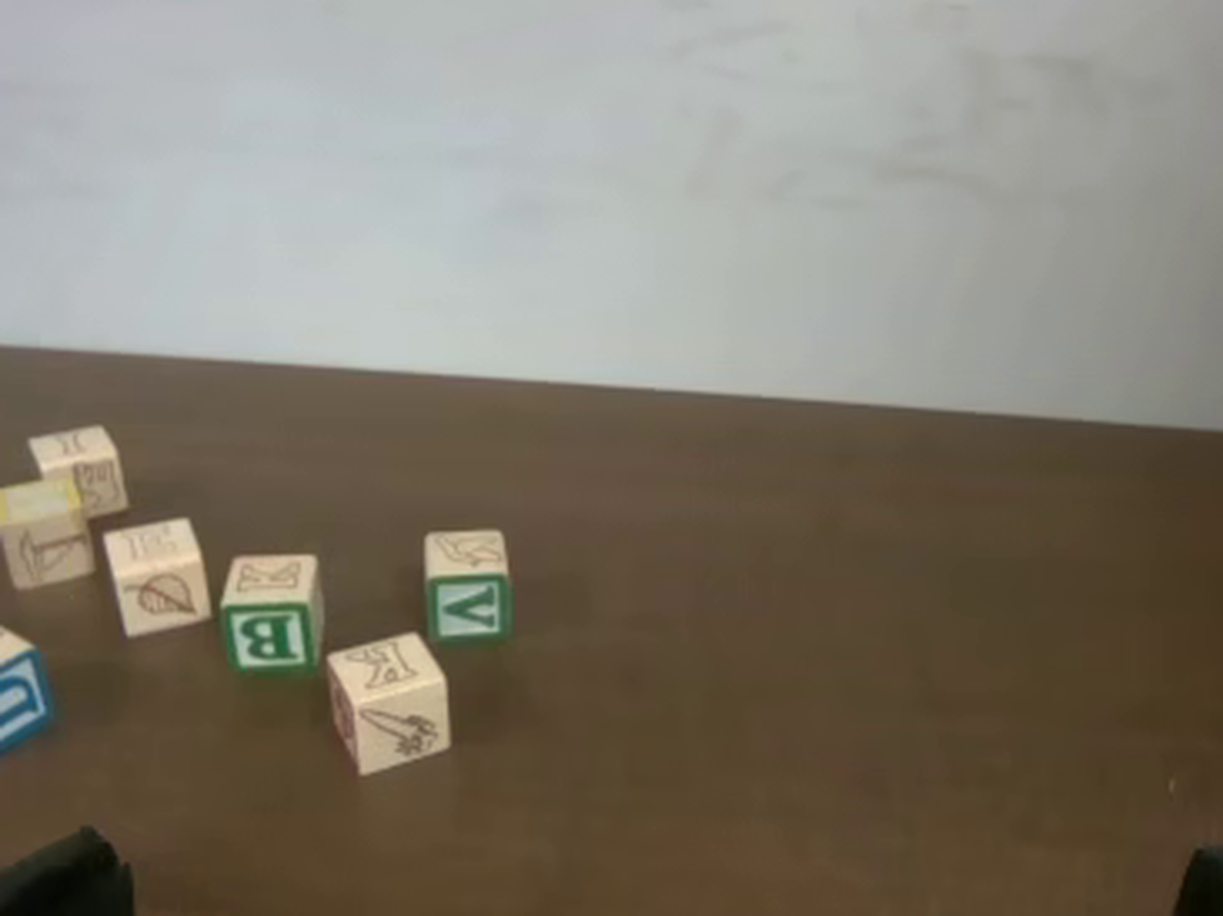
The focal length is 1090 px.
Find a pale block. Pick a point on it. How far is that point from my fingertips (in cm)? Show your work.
Where the fingertips would meet: pixel (643, 899), depth: about 9.5 cm
Pale block: pixel (382, 673), depth: about 34.3 cm
Forward = object depth - fingertip depth = 34.3 - 9.5 = 24.8 cm
Right of the fingertips: about -8.3 cm
Down from the fingertips: about 2.0 cm
Straight-line distance = sqrt(forward^2 + right^2 + down^2) = sqrt(24.8^2 + (-8.3)^2 + 2.0^2) = 26.2 cm
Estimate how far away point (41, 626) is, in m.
0.403
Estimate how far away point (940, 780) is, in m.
0.359
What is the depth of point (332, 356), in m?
0.628
